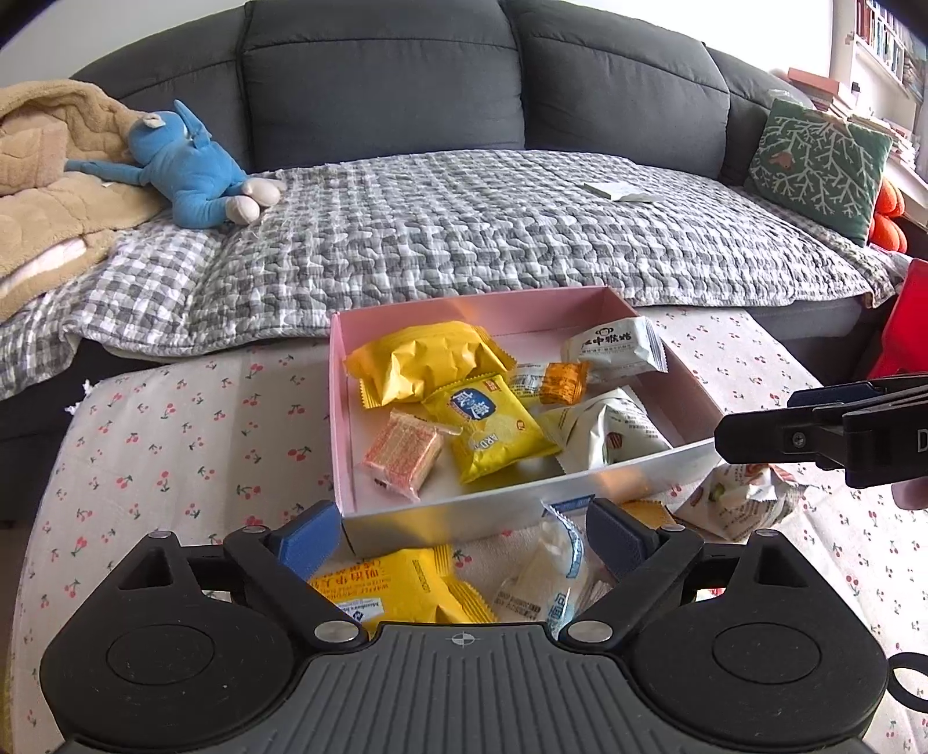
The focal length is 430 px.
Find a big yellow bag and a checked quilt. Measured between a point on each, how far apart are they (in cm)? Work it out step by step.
Big yellow bag: pixel (423, 359), depth ≈ 30.4 cm
Checked quilt: pixel (493, 231), depth ≈ 43.0 cm
Offset across the image ≈ 16.0 cm
Depth offset = 43.0 − 30.4 = 12.6 cm
Total distance = √(offset across the image² + depth offset²) = √(16.0² + 12.6²) = 20.4 cm
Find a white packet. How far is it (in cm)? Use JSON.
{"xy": [623, 191], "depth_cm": 52.9}
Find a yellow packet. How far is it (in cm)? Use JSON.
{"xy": [399, 586], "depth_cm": 18.6}
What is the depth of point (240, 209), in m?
0.493
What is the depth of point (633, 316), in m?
0.352
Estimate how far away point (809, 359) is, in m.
0.628
